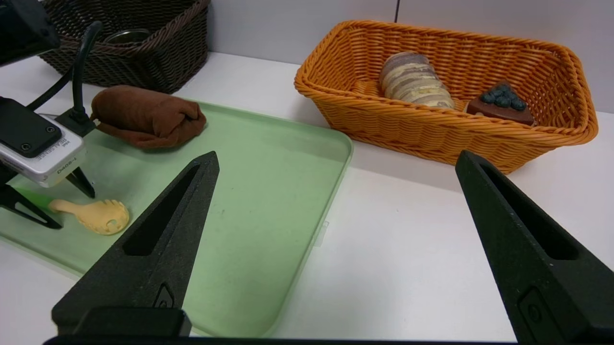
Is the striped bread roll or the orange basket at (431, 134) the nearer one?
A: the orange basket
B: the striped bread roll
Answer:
A: the orange basket
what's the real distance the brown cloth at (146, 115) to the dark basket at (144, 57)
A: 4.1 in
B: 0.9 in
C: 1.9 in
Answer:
A: 4.1 in
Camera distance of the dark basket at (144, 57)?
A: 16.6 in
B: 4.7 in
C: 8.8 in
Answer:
A: 16.6 in
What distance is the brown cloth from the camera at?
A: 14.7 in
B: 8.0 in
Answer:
A: 14.7 in
